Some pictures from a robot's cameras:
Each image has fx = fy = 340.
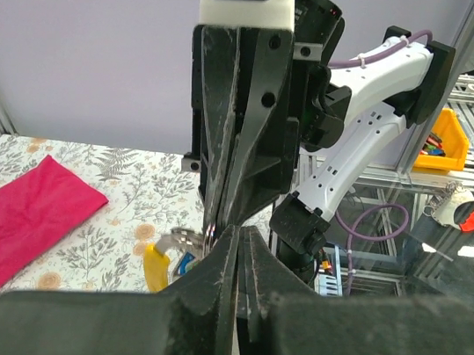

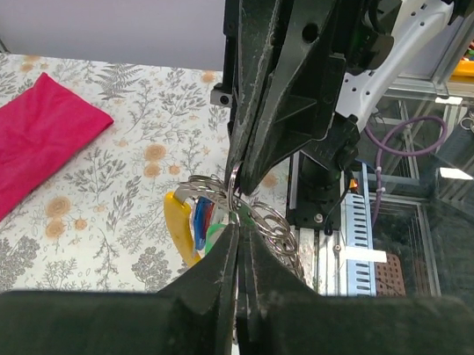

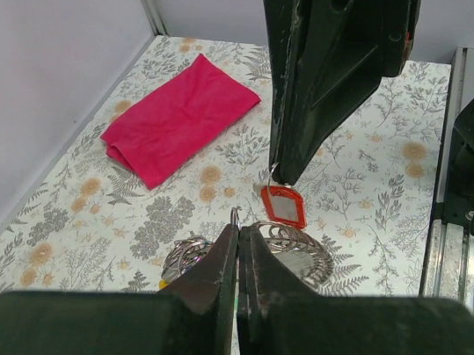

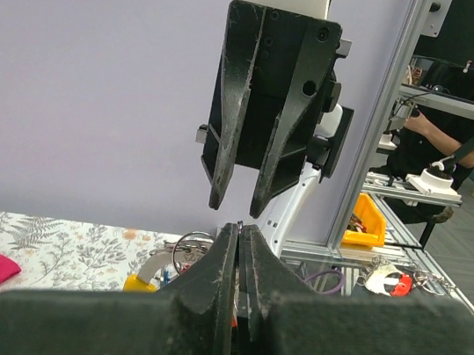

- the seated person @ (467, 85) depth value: 1387mm
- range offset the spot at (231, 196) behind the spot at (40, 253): 165mm
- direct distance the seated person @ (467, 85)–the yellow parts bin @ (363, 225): 883mm
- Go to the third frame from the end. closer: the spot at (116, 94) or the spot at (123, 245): the spot at (123, 245)
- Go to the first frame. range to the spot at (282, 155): 214mm
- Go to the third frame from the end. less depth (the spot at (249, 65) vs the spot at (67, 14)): the spot at (249, 65)
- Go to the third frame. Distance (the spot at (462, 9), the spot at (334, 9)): 689mm
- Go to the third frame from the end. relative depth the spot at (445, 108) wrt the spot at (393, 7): 388mm
